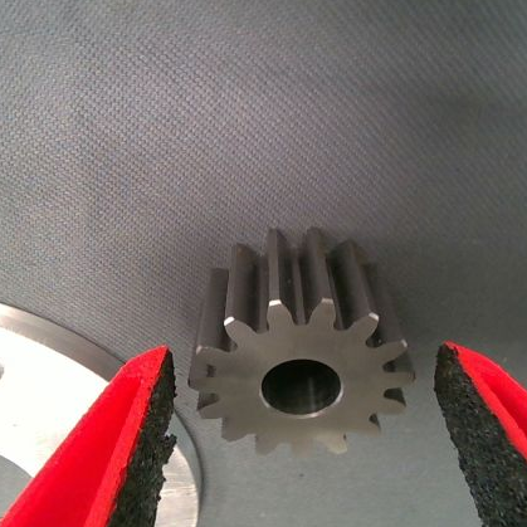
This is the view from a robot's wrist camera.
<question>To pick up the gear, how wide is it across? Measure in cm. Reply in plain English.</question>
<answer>It's about 3.6 centimeters across.</answer>
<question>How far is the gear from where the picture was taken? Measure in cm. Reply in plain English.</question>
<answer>About 8.4 centimeters.</answer>
